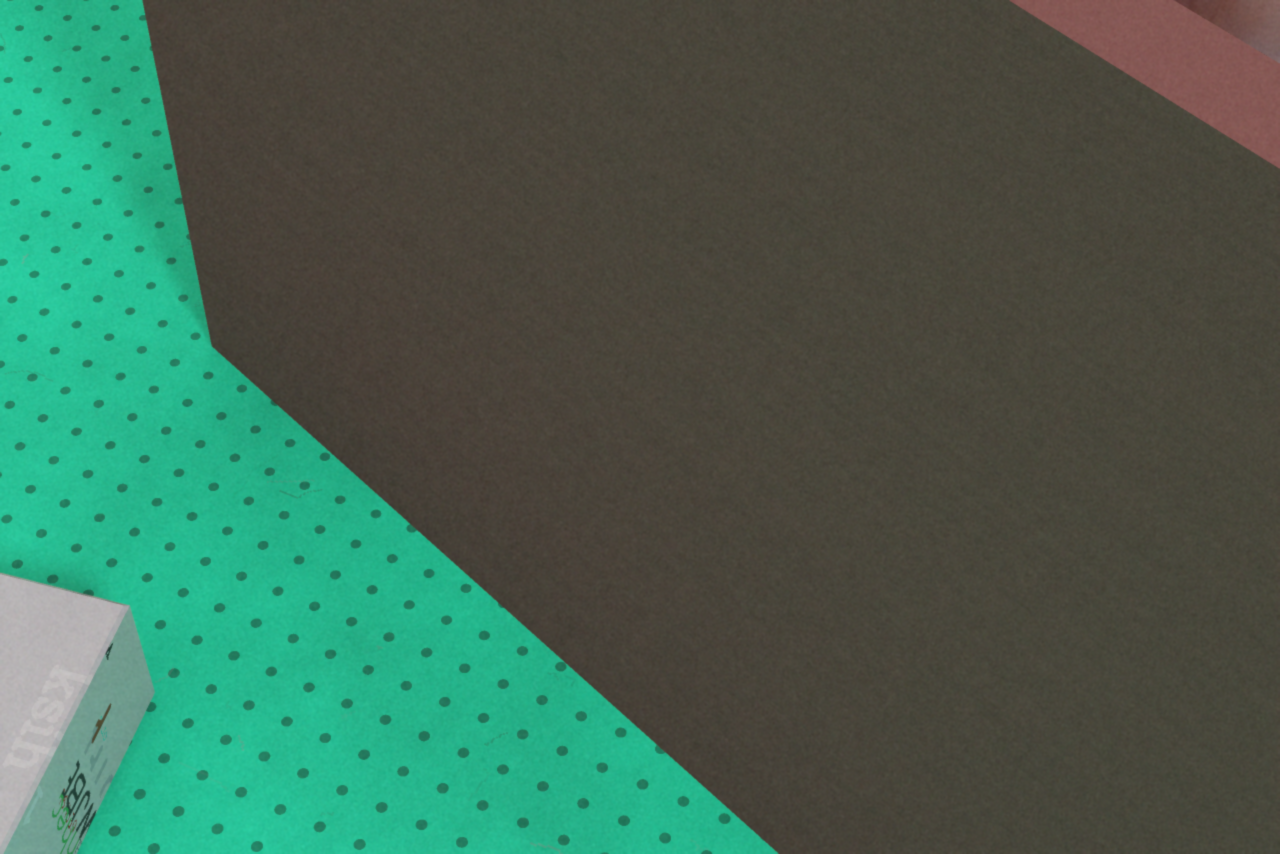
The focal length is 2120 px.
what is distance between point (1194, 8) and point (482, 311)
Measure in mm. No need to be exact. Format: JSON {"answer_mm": 131}
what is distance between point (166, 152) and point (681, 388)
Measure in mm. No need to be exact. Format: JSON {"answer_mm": 234}
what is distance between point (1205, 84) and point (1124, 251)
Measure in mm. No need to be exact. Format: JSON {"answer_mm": 24}
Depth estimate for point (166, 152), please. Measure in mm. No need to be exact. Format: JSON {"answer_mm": 526}
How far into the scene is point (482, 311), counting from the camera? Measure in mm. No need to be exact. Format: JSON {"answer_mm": 375}
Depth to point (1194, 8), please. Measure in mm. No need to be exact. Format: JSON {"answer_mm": 344}
